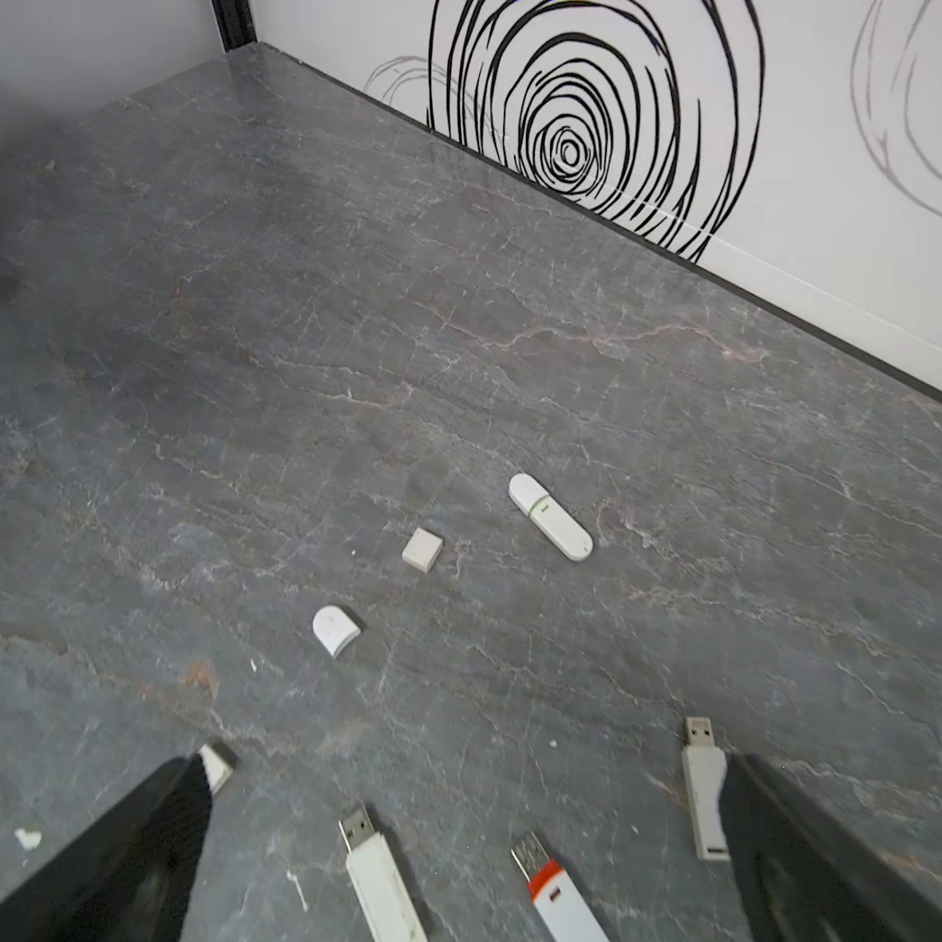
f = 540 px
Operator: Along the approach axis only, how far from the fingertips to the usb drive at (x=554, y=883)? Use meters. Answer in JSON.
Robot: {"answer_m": 0.066}
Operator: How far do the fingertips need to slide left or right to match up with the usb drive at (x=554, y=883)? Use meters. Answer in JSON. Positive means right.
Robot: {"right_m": 0.035}
